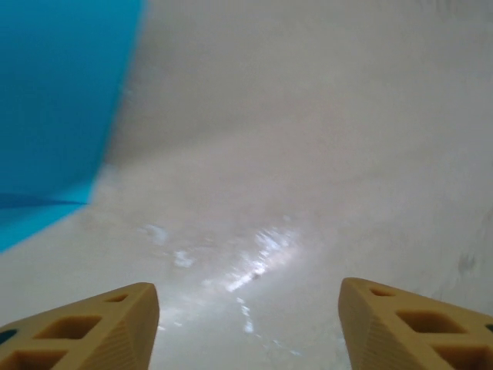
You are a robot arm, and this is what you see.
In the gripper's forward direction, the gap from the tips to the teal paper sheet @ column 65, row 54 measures 0.086 m.
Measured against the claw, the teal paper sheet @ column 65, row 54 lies left.
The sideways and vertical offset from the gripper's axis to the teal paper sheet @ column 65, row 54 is 0.087 m left and 0.065 m up.
